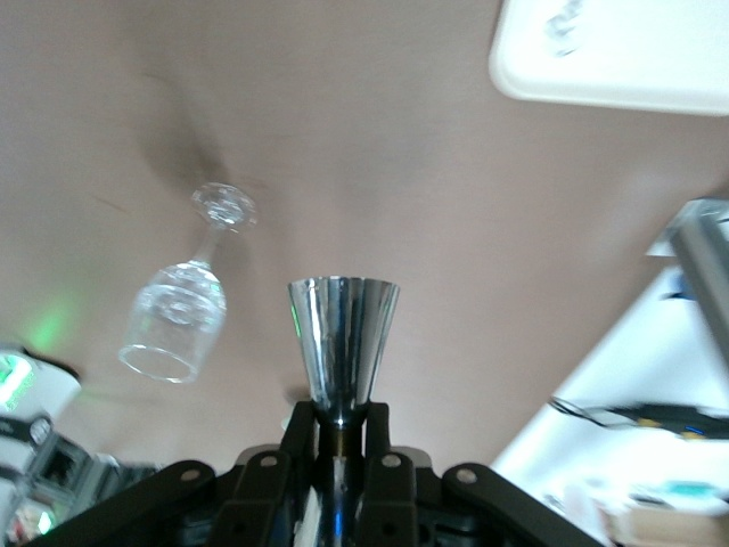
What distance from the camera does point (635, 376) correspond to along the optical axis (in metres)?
0.71

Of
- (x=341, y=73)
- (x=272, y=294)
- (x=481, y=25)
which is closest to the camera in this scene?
(x=481, y=25)

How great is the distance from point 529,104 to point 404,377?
0.53 metres

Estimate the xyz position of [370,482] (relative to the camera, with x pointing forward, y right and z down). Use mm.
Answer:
(107, 1, 50)

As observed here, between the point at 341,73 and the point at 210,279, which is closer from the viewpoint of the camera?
the point at 341,73

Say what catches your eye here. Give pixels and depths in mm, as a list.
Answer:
- cup (343, 335): 139 mm

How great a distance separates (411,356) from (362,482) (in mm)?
582

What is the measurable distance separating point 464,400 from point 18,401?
2.711 feet

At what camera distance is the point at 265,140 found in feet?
1.37

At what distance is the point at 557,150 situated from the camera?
398 mm

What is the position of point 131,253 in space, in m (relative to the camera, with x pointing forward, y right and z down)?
(0.572, -0.308, -0.032)

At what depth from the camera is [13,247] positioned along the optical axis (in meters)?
0.58

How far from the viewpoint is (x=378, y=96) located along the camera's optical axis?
0.37 meters

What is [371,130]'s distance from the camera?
39.9cm

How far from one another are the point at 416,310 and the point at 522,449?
612 millimetres

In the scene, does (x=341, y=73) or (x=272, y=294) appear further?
(x=272, y=294)

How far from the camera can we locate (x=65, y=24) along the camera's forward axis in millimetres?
349

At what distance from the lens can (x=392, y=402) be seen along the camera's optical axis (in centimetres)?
87.2
